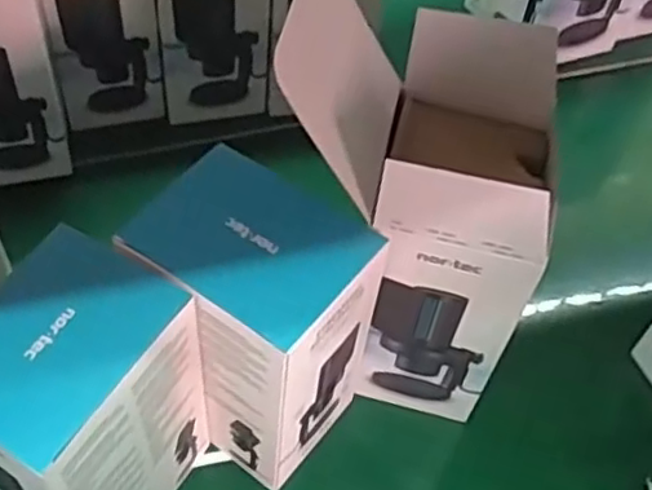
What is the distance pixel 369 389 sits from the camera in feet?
2.273

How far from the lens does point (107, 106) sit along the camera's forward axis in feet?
2.849

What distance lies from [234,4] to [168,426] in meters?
0.454

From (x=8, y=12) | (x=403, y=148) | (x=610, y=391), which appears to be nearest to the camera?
(x=403, y=148)

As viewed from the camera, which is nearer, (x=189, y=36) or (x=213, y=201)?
(x=213, y=201)

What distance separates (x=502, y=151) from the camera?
0.610m

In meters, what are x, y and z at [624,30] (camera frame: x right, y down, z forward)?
(0.335, -0.248, 1.004)

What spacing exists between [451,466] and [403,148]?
1.216ft

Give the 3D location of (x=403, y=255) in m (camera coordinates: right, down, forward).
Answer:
(0.048, 0.008, 0.549)

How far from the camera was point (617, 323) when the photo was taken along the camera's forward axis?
2.548ft

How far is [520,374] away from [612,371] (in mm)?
79

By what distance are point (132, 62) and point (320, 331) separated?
47.0cm

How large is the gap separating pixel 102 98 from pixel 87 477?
0.520 metres

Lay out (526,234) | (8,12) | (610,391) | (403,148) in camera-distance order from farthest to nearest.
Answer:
1. (610,391)
2. (8,12)
3. (403,148)
4. (526,234)

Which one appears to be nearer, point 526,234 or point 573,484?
point 526,234

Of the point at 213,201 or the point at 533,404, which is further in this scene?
the point at 533,404

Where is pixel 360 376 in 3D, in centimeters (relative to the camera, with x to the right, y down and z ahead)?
(2.6, 11.5, 68.4)

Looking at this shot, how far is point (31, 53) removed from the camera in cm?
71.0

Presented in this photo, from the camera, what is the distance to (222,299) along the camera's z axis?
1.947 feet

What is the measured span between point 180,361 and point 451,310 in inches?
7.93

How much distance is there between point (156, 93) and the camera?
869 mm

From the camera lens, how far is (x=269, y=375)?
501mm

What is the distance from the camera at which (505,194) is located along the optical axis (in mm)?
484
